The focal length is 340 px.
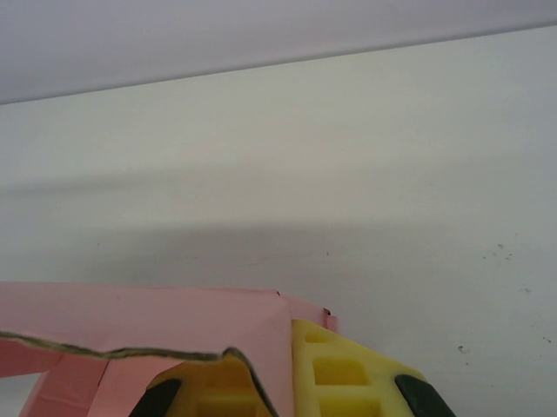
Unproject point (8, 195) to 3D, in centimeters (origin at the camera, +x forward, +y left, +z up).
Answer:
(34.6, 28.0, 1.3)

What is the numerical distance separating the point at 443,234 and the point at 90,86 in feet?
1.621

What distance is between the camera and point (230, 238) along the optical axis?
257 millimetres

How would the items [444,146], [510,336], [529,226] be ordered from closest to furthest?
1. [510,336]
2. [529,226]
3. [444,146]

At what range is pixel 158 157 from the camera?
337 mm

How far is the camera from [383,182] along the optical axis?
262 millimetres

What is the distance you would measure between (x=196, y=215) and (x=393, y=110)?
0.657 ft

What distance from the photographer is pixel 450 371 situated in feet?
0.573

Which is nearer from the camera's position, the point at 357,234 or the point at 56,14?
the point at 357,234

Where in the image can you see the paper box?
(131, 316)

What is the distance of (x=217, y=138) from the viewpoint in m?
0.337

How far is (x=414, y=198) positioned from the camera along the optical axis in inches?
9.71

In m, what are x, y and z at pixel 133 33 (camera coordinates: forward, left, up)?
(0.414, 0.180, 0.215)

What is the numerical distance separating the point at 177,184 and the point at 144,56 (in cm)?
23.3

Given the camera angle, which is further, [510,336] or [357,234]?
[357,234]

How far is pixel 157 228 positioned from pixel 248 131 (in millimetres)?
128

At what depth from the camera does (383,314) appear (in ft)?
0.654

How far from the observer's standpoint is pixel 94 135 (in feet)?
1.267
